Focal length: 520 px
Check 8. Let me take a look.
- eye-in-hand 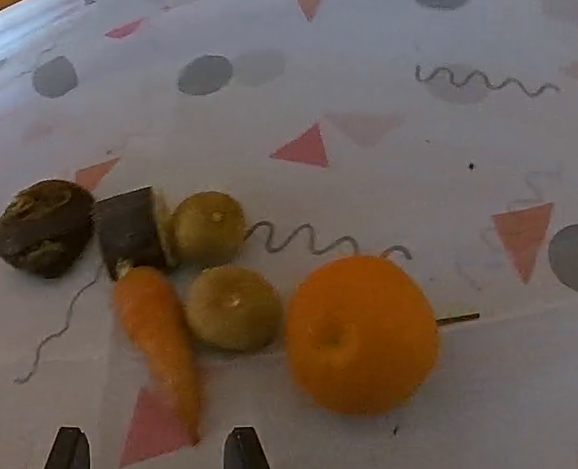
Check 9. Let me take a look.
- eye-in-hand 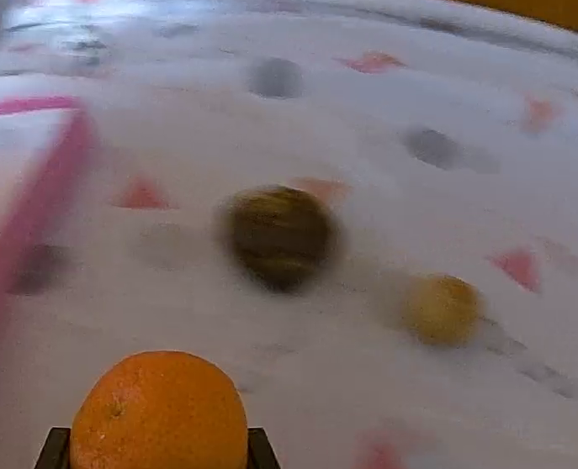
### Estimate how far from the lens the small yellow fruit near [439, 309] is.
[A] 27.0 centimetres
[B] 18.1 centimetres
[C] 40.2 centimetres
[B] 18.1 centimetres

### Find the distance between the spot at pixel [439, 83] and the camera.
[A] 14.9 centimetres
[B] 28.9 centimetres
[B] 28.9 centimetres

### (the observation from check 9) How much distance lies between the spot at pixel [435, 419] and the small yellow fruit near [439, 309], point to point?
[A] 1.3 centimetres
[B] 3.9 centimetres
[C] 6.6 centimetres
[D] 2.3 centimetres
[B] 3.9 centimetres

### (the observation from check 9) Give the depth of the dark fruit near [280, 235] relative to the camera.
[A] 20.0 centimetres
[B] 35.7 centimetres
[A] 20.0 centimetres

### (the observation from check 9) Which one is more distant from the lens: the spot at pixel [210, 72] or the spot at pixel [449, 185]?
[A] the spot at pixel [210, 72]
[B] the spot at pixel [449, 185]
[A] the spot at pixel [210, 72]

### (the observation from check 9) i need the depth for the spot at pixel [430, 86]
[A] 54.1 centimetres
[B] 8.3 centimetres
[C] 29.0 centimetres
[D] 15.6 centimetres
[C] 29.0 centimetres

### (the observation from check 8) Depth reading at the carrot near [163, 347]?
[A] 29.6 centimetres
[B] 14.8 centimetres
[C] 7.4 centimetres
[B] 14.8 centimetres

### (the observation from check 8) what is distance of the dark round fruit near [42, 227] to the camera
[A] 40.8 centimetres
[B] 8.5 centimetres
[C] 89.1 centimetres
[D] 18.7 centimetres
[D] 18.7 centimetres

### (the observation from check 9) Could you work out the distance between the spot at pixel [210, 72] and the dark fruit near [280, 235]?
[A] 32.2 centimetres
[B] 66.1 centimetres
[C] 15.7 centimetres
[C] 15.7 centimetres

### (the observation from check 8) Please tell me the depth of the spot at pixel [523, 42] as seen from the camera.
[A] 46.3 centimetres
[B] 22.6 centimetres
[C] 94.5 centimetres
[B] 22.6 centimetres

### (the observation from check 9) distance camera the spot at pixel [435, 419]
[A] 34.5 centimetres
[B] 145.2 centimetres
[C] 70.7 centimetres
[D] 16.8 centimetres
[D] 16.8 centimetres

